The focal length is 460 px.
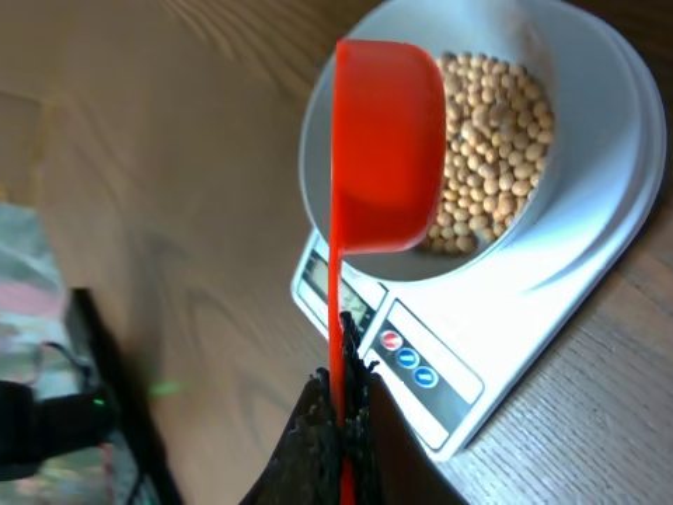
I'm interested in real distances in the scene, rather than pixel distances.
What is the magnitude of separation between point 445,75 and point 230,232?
0.830 feet

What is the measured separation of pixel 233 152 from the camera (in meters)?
0.41

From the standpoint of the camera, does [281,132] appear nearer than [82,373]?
Yes

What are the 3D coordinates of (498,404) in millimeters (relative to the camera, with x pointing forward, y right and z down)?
(238, 84, 79)

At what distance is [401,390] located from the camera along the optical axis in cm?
26.0

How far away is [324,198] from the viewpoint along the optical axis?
0.727ft

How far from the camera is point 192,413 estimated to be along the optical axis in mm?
438

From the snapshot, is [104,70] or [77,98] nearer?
[104,70]

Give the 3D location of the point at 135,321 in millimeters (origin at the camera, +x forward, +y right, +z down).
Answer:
(533, -237, 82)

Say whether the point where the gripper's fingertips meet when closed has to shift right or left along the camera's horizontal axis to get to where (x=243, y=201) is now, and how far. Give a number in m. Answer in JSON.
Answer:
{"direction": "left", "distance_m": 0.080}

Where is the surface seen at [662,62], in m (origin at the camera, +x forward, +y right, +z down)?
(0.195, 0.140, -0.082)

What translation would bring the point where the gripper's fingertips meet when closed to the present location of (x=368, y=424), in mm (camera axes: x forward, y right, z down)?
(-25, 6, -8)

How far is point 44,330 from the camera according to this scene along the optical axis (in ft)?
3.51

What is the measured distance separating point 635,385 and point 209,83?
418 millimetres

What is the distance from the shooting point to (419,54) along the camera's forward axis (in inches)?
5.08

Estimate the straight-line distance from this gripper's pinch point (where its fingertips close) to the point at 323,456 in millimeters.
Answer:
28

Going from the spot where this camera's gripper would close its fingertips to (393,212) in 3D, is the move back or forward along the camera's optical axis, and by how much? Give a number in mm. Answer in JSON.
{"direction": "forward", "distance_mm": 24}

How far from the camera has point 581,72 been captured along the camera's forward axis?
0.18m

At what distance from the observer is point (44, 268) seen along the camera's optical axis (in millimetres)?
988

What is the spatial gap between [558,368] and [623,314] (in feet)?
0.13

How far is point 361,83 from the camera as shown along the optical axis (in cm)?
11.9

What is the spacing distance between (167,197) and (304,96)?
222 mm

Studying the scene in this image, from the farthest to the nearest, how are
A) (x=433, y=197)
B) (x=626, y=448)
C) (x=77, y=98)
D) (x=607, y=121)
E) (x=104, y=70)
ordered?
(x=77, y=98) > (x=104, y=70) > (x=626, y=448) > (x=607, y=121) > (x=433, y=197)

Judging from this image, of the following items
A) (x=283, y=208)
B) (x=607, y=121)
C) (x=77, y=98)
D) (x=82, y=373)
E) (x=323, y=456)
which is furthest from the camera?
(x=77, y=98)

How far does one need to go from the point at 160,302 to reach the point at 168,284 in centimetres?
2.6

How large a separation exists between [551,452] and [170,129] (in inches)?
18.02

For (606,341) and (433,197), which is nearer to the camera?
(433,197)
